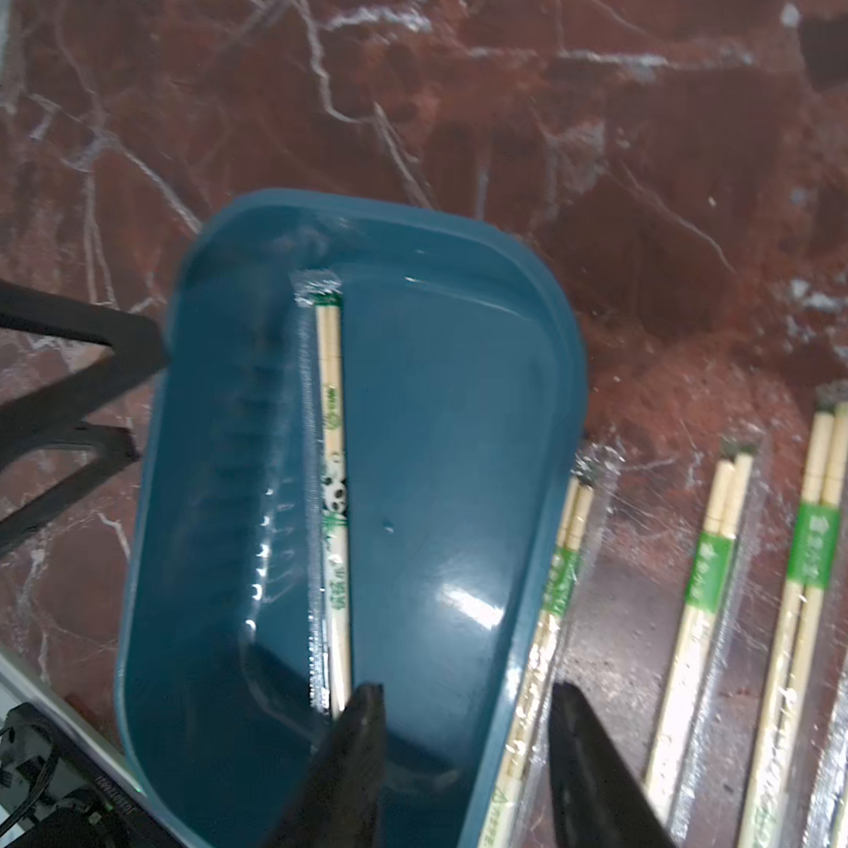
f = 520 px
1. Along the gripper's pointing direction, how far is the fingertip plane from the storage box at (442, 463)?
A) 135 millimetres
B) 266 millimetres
A) 135 millimetres
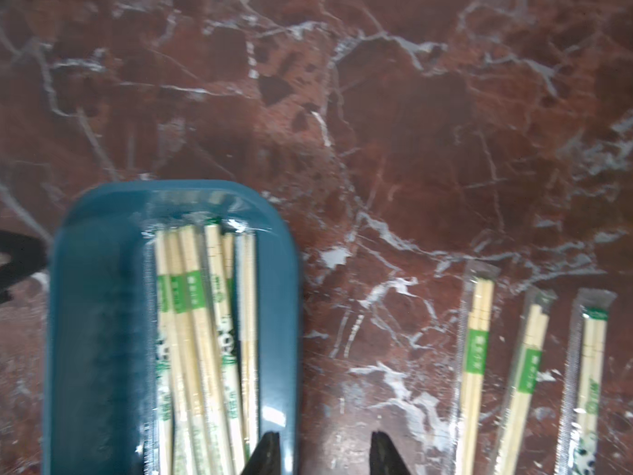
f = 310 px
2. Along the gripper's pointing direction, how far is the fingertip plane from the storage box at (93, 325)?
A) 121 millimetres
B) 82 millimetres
A) 121 millimetres
